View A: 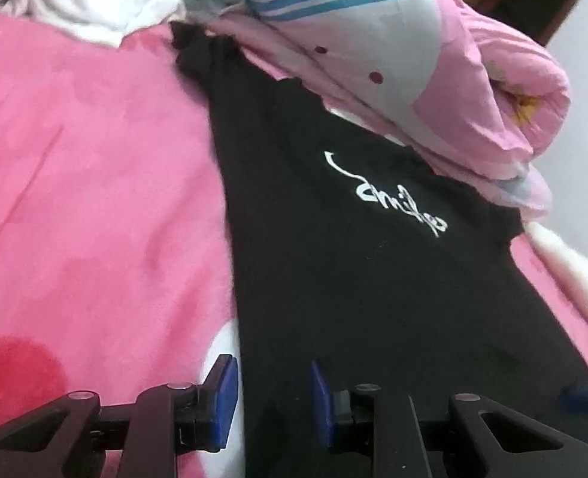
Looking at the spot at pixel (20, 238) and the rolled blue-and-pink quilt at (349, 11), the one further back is the rolled blue-and-pink quilt at (349, 11).
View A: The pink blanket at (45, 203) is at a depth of 6.6 in.
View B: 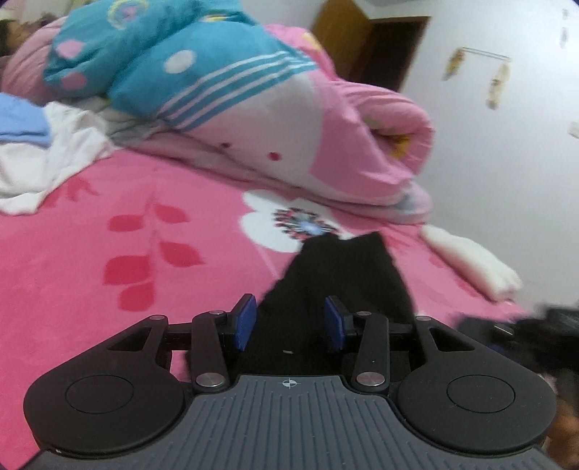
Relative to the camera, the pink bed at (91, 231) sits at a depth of 8.6 in.
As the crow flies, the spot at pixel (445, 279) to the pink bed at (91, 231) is 23.3 in.
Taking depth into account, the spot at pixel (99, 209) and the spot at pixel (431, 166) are 69.8 in apart.
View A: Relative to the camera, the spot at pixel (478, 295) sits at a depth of 15.1 in.
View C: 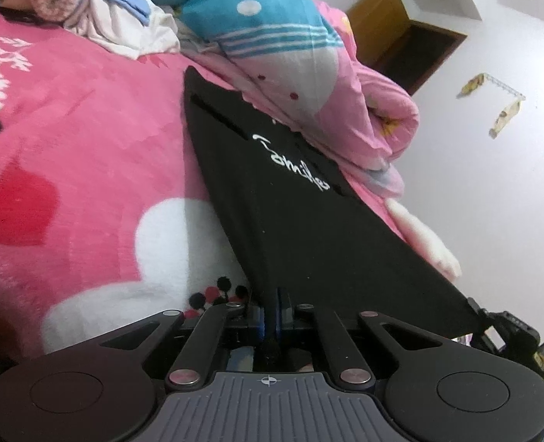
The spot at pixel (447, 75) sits 69.7 in from the camera.
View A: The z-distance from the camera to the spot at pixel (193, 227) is 8.5 in.
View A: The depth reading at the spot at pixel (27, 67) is 9.6 in.
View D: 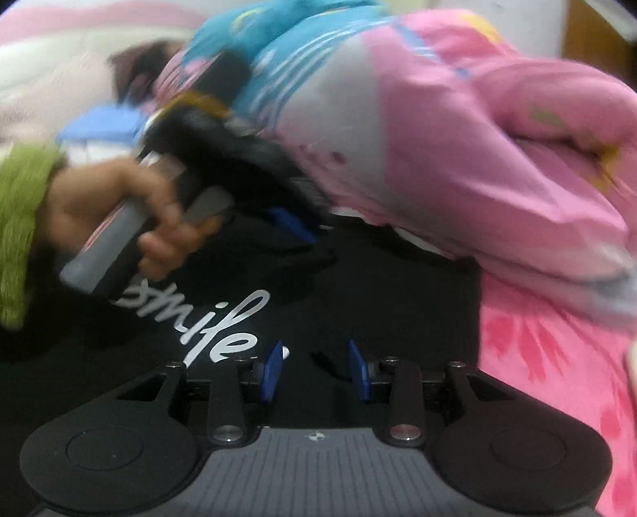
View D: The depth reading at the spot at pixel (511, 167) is 8.5 in.
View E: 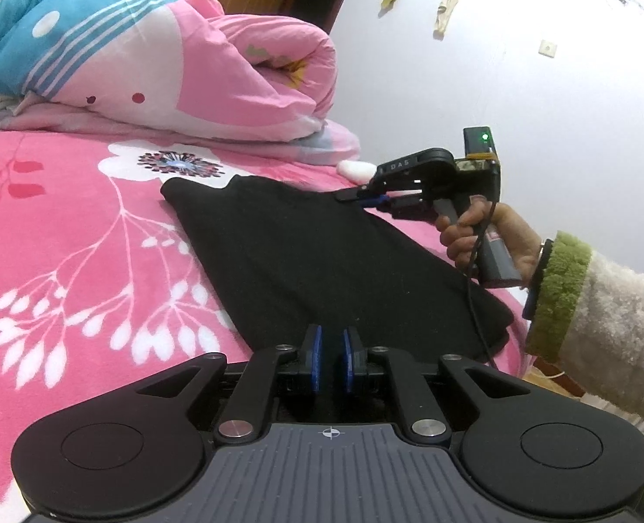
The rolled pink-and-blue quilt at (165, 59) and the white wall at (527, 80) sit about 56.4 in from each other.
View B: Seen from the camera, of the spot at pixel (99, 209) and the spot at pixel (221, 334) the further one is the spot at pixel (99, 209).
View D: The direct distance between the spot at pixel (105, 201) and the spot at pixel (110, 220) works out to 0.4 in.
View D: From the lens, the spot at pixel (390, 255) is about 12.3 in away.
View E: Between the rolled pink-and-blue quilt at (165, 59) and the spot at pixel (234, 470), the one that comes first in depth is the spot at pixel (234, 470).
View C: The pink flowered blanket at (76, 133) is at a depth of 6.1 in.
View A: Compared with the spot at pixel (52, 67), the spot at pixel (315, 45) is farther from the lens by 13.7 in.
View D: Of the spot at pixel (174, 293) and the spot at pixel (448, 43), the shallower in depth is the spot at pixel (174, 293).
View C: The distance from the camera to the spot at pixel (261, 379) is 2.4 in.
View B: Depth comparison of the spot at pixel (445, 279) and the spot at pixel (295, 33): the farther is the spot at pixel (295, 33).
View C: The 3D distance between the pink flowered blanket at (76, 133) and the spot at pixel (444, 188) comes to 73.6 in.
